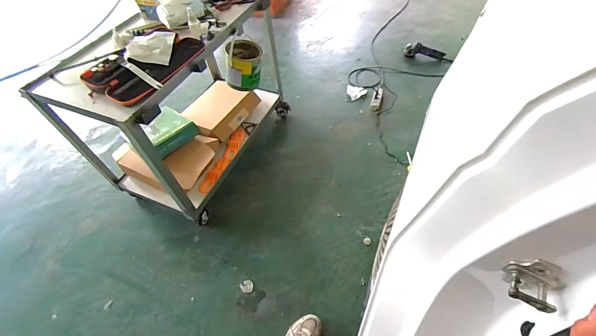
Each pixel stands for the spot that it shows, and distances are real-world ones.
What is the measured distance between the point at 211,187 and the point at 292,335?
0.738 meters

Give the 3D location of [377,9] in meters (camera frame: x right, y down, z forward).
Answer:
(0.685, -1.362, 2.577)

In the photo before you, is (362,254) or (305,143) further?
(305,143)

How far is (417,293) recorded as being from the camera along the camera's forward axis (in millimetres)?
491

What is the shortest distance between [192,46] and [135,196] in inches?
32.12

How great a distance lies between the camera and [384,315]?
554 mm

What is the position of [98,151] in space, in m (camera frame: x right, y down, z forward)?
(-1.267, -0.107, 1.904)

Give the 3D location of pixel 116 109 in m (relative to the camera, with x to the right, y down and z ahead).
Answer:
(-0.562, -0.181, 0.930)

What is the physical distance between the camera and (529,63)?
0.637 m

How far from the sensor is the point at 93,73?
0.986 metres

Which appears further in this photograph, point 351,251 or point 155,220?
point 155,220

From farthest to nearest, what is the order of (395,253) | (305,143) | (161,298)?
(305,143)
(161,298)
(395,253)

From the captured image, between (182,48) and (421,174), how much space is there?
38.13 inches

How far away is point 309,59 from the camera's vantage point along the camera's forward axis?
2267 mm

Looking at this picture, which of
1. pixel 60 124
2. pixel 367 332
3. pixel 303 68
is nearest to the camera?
pixel 367 332

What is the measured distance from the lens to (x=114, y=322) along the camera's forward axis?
1.216 meters

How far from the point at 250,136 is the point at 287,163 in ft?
0.841

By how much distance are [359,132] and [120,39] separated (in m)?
1.245

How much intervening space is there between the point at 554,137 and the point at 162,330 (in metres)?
1.414

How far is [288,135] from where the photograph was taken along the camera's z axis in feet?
5.870

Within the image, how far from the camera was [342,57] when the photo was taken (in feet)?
7.435

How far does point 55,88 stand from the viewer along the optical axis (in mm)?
1058

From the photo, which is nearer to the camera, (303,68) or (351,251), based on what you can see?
(351,251)
